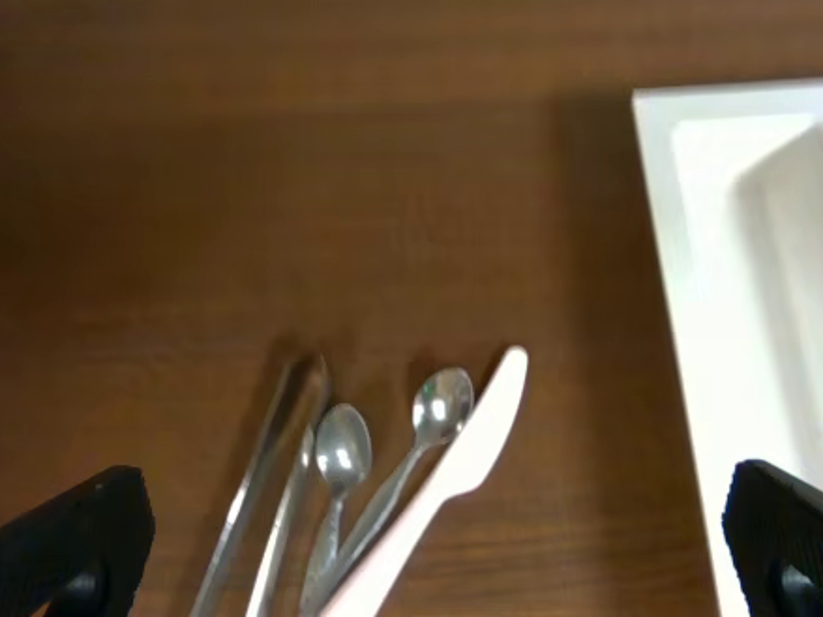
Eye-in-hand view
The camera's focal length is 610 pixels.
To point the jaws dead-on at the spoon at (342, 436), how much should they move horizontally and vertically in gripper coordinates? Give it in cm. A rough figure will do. To center the spoon at (342, 436) on the tool axis, the gripper moves 5 centimetres left and 12 centimetres down.
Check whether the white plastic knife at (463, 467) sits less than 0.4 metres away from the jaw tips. Yes.
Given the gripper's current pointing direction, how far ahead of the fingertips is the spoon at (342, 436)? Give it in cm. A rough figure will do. 16 centimetres.
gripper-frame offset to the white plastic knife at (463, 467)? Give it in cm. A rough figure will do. 1 centimetre right, then 14 centimetres down, then 16 centimetres forward.
